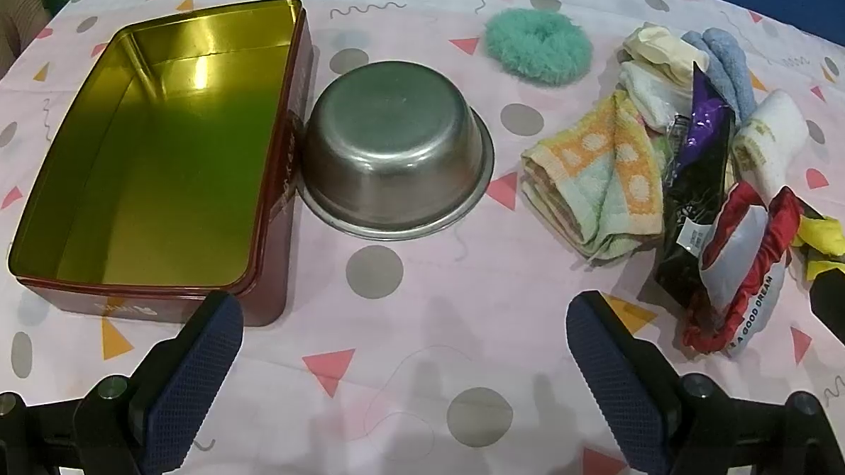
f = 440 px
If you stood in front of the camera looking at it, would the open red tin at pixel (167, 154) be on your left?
no
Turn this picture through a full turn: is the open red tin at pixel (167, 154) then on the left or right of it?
left
